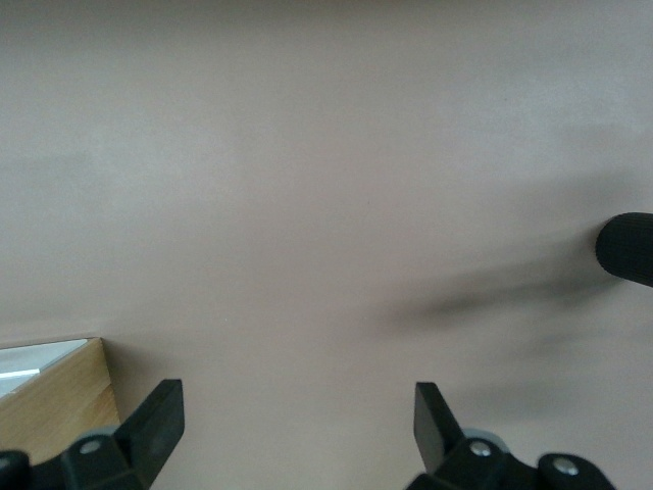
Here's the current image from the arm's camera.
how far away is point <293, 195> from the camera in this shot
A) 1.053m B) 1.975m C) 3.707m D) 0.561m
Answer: D
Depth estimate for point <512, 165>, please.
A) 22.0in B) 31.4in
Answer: A
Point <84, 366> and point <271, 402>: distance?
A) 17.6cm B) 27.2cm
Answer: B
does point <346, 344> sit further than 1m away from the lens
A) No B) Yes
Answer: A
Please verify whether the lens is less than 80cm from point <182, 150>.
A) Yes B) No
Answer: A
